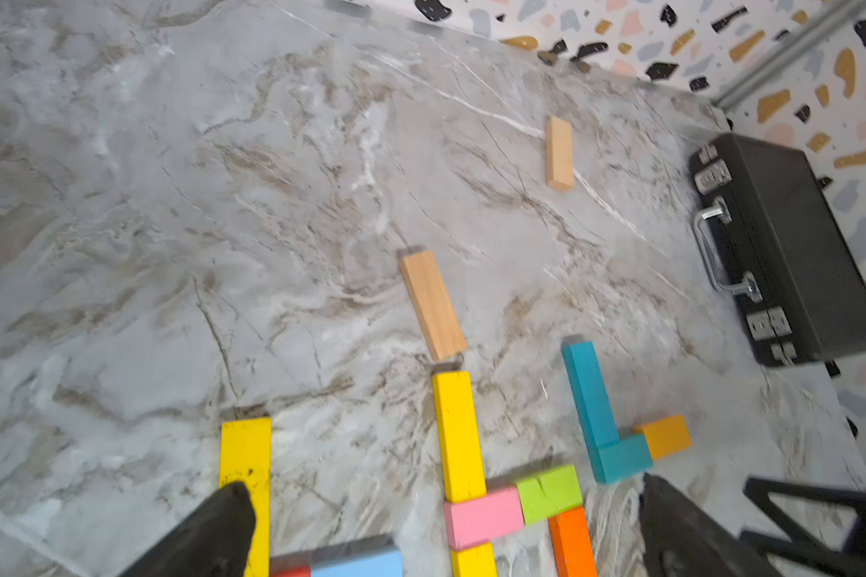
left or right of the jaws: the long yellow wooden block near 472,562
right
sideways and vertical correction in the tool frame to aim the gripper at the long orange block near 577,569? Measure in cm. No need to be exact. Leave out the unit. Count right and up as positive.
11, -25
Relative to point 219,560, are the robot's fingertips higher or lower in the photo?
higher
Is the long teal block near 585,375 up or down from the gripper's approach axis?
down
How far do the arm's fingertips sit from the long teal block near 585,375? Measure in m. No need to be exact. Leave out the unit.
0.31
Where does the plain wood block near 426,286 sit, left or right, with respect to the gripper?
left
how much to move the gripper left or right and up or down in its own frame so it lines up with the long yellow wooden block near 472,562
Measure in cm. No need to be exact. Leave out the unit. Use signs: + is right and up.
2, -21
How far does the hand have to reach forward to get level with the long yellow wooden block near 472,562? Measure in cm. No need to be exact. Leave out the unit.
10
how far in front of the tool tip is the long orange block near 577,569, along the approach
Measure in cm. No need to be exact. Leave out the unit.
12
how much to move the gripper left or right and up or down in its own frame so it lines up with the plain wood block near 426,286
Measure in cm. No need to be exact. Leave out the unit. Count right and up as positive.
-2, -7
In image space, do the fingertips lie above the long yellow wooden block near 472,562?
yes
